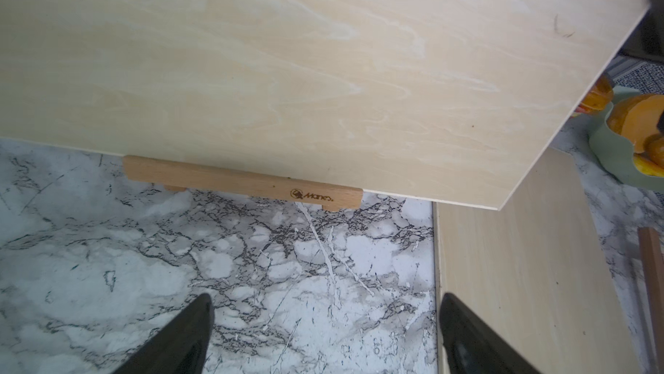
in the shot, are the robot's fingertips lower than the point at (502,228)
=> Yes.
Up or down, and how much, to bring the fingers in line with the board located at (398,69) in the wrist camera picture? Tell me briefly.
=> Looks like 0.069 m up.
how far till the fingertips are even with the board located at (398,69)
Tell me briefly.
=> Looks like 0.098 m.
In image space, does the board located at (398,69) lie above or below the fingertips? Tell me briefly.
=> The board located at (398,69) appears above the fingertips in the image.
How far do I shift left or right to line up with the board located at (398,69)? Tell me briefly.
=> 0.047 m to the right, more or less.
